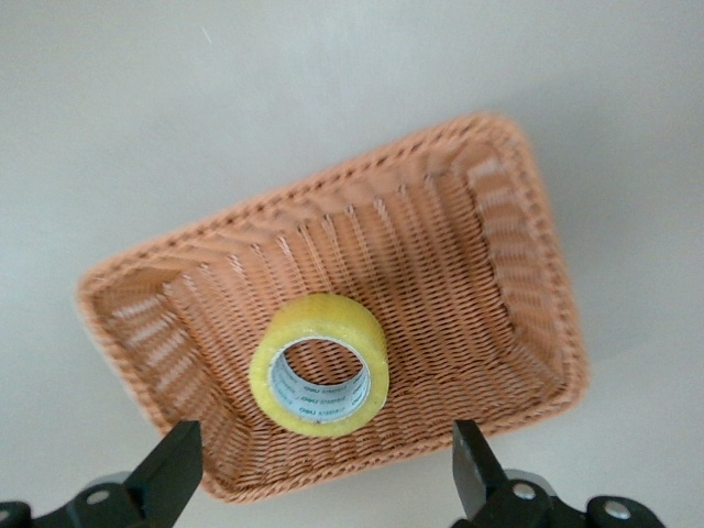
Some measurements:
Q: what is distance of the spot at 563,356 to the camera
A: Estimated at 32.1 cm.
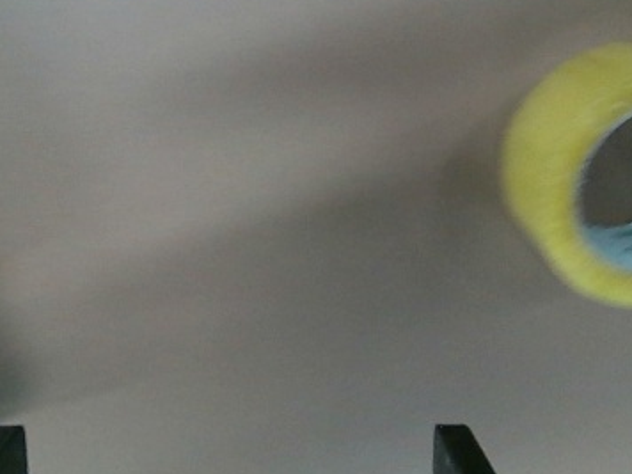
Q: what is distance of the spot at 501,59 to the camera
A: Estimated at 30.4 cm.
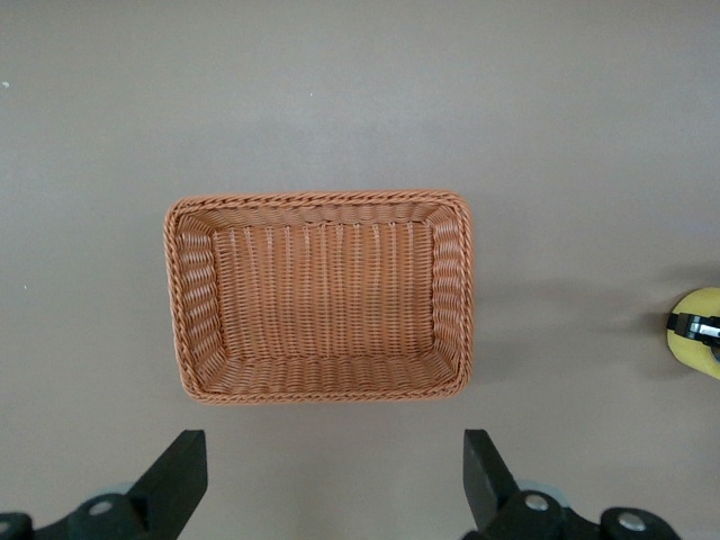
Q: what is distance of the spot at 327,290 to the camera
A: Estimated at 54.7 cm.
